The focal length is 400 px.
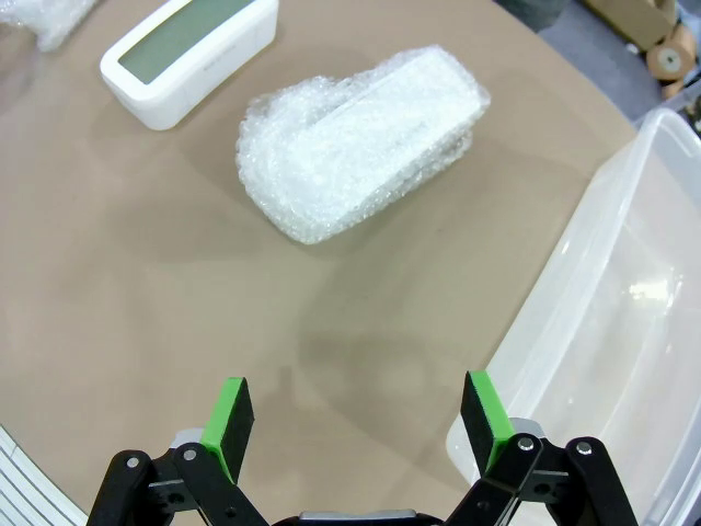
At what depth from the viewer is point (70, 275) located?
23.8 cm

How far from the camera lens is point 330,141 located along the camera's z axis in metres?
0.19

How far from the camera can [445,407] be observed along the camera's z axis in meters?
0.27

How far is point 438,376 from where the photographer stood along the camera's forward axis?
26.8 cm

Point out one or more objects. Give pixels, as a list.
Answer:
- clear plastic bin (623, 307)

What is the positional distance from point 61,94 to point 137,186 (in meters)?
0.13

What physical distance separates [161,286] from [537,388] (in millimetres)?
235

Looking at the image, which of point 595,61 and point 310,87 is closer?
point 310,87

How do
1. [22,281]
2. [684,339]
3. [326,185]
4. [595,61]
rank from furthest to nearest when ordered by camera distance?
[595,61]
[684,339]
[22,281]
[326,185]

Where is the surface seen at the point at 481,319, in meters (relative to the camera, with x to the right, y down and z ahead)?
(0.095, 0.035, 0.278)

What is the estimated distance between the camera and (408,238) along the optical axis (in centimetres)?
27.9

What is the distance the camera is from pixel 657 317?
307mm

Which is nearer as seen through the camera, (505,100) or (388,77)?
(388,77)

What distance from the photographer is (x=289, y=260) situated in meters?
0.26

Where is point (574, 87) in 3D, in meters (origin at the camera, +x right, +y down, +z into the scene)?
(0.228, -0.188, 0.332)

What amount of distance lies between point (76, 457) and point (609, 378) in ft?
1.42

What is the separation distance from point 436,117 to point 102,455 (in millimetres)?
312

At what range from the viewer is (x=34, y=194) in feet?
0.79
